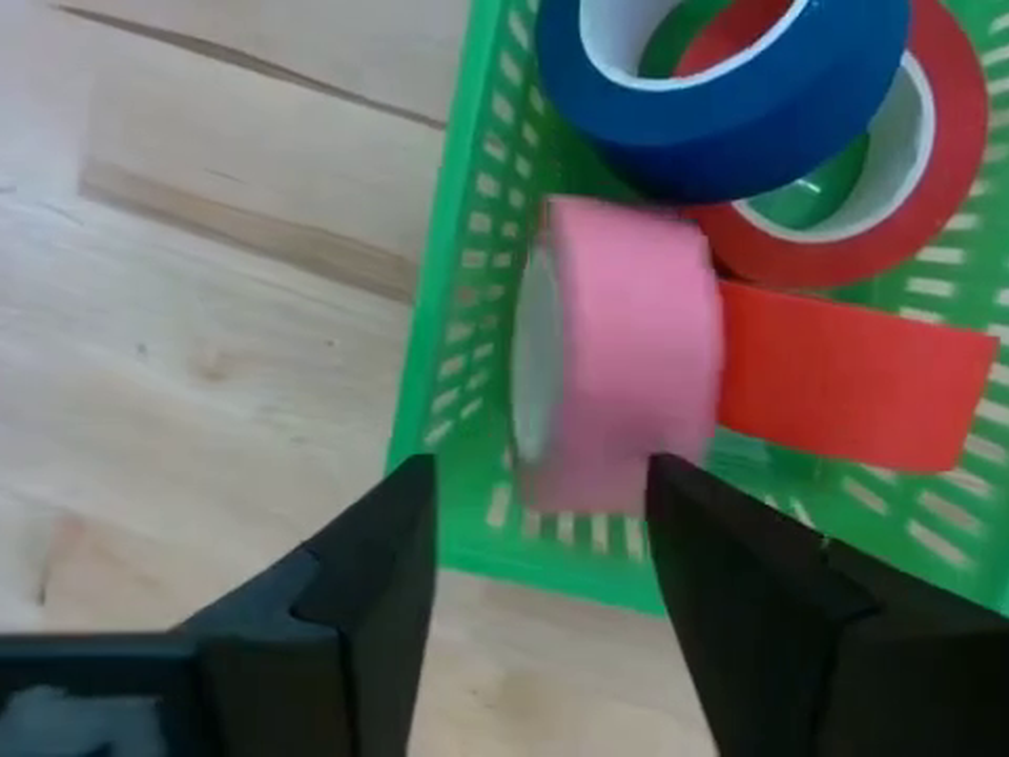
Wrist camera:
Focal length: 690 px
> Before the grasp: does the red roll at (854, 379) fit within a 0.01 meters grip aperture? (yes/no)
no
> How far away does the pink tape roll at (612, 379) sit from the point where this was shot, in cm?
11.2 centimeters from the camera.
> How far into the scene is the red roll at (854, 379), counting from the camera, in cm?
Looks like 10.8 centimeters.
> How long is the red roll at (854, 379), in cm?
4.1 centimeters, roughly.
